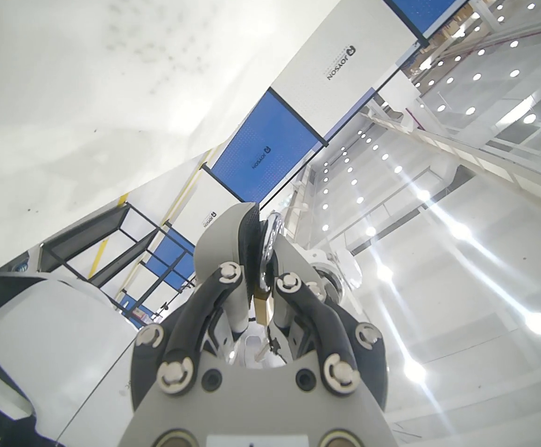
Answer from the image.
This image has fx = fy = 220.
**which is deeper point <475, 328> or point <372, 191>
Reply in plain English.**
The more distant is point <372, 191>.

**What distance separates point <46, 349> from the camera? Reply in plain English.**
Close to 0.325 metres.

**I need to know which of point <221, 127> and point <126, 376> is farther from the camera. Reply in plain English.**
Farther: point <221, 127>

